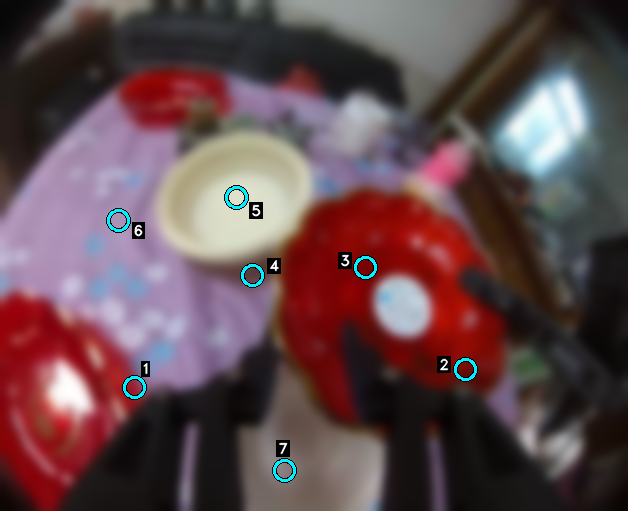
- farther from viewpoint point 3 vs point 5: Point 5.
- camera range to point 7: 0.153 metres.
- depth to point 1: 0.137 metres.
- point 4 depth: 0.232 metres.
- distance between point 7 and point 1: 0.145 metres.
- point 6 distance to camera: 0.189 metres.
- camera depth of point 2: 0.127 metres.
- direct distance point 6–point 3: 0.247 metres.
